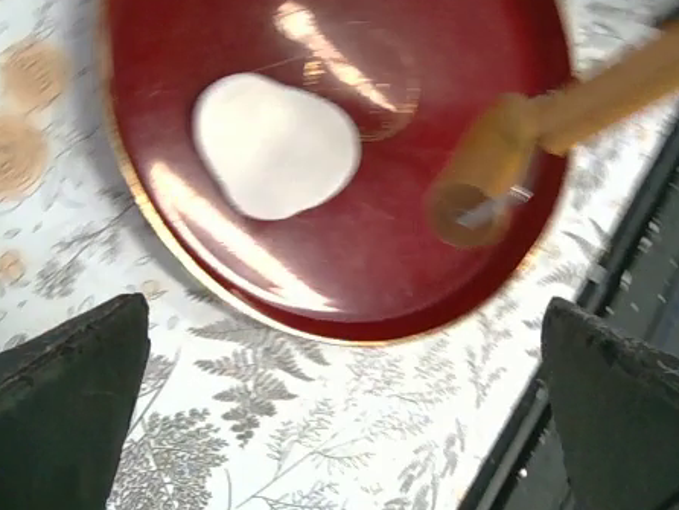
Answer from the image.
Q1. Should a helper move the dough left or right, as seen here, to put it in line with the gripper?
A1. Right.

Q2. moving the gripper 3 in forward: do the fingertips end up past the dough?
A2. No.

